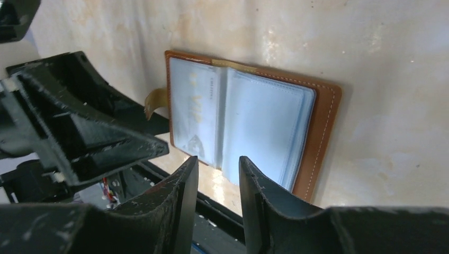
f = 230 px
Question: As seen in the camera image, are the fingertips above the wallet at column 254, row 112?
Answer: No.

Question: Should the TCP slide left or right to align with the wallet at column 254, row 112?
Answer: My answer: right.

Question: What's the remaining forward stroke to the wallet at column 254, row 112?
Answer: The wallet at column 254, row 112 is 3.7 cm ahead.

